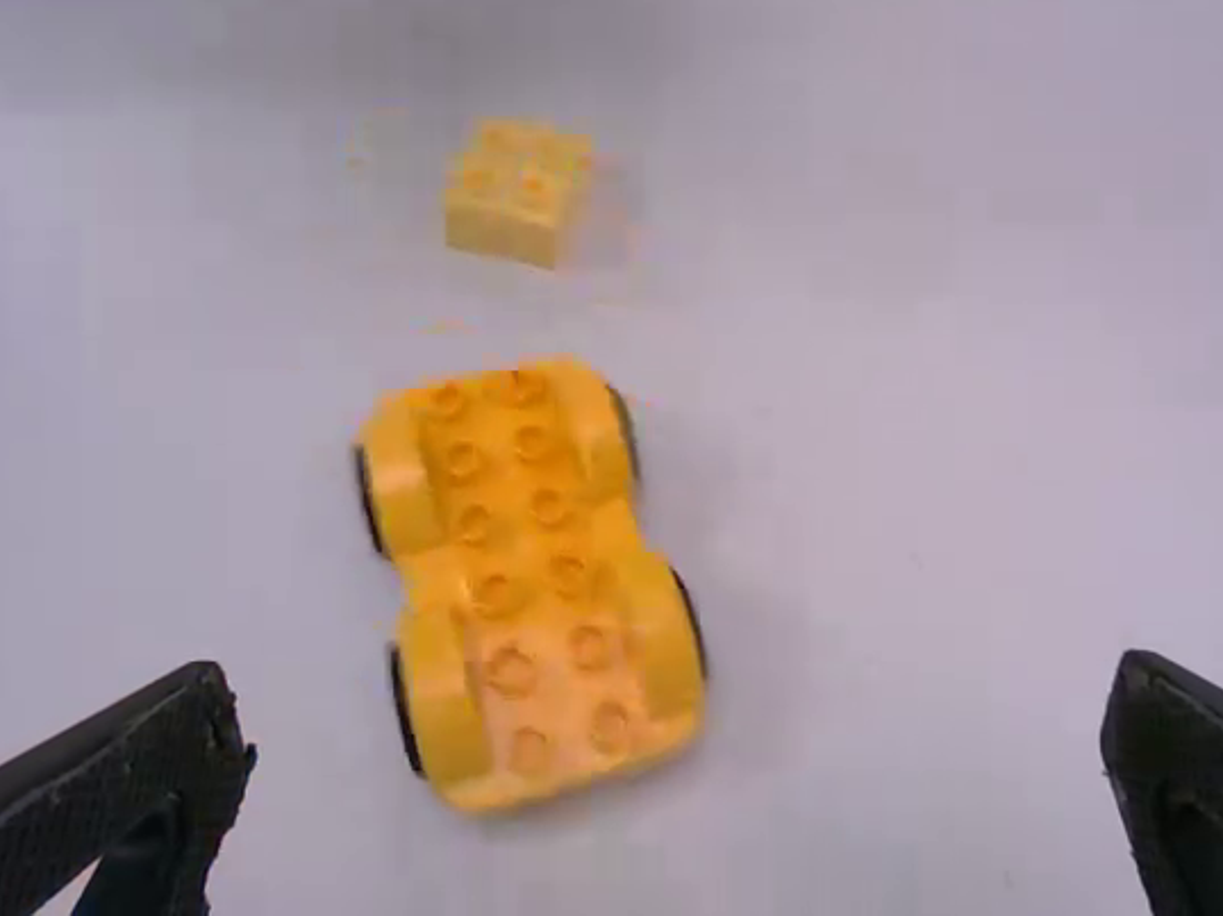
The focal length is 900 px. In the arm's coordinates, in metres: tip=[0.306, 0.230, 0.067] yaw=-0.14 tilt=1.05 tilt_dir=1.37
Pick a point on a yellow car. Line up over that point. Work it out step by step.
Yellow car: at (551, 648)
Going straight down, the gripper lands at: (628, 838)
Gap right in the image ≈ -0.017 m
Gap up in the image ≈ 0.032 m
Image right, in the arm's axes = (cos(yaw), sin(yaw)) = (cos(-0.14), sin(-0.14)) = (0.990, -0.140)
Image up, in the arm's axes = (-sin(yaw), cos(yaw)) = (0.140, 0.990)
Move = gap right × image right + gap up × image up = -0.017 × (0.990, -0.140) + 0.032 × (0.140, 0.990) = (-0.012, 0.034) m
Target = tip + move = (0.306, 0.230) + (-0.012, 0.034) = (0.294, 0.264) m
Length of the move = √((-0.012)² + 0.034²) = 0.036 m
Already lined up (within 0.02 m)? 0.036 ≥ 0.02, so no
